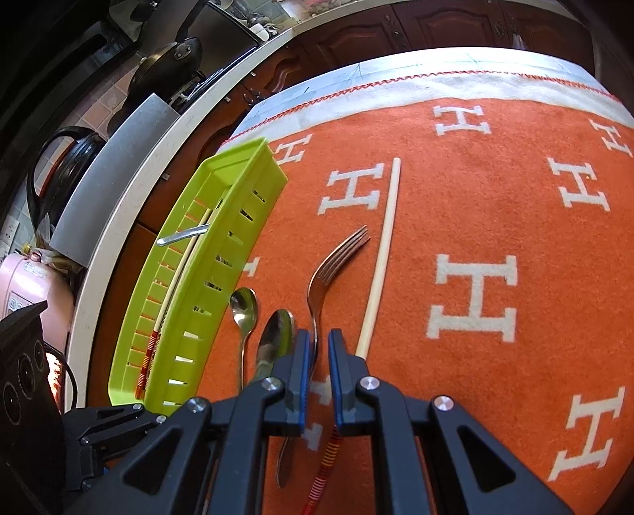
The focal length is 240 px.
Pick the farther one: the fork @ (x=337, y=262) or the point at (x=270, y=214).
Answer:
the point at (x=270, y=214)
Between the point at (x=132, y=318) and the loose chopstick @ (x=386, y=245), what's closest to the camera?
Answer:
the loose chopstick @ (x=386, y=245)
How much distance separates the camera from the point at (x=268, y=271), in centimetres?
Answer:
17.6 cm
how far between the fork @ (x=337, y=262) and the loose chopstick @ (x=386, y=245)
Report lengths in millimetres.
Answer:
30 mm
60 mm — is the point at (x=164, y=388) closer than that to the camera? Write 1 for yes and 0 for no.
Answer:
0
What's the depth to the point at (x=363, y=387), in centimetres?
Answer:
7.7 cm
